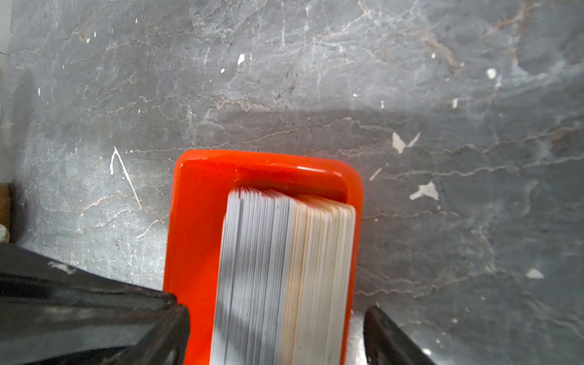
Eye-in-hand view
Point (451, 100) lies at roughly 10.7 centimeters from the camera.
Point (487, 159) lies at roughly 10.2 centimeters from the camera.
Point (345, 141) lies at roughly 12.5 centimeters from the camera.
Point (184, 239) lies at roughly 12.2 centimeters from the camera.
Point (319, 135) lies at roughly 13.1 centimeters from the camera.
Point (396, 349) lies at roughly 7.2 centimeters from the camera.
